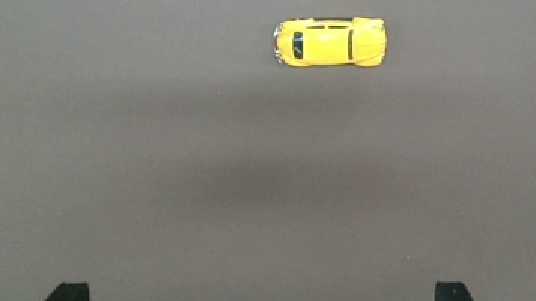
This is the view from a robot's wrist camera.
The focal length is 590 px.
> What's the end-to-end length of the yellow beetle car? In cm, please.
10.7 cm
